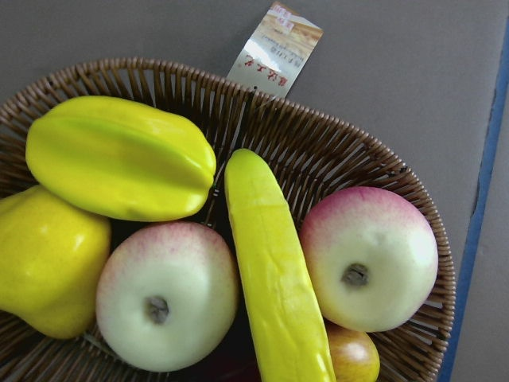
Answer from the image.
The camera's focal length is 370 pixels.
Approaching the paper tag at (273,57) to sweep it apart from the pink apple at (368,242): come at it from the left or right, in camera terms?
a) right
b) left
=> a
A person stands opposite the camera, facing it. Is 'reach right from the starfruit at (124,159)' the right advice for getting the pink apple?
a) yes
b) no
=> b
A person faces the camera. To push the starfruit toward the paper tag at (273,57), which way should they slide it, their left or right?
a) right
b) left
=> b
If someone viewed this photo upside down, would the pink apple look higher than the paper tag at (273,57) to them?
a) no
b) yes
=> b
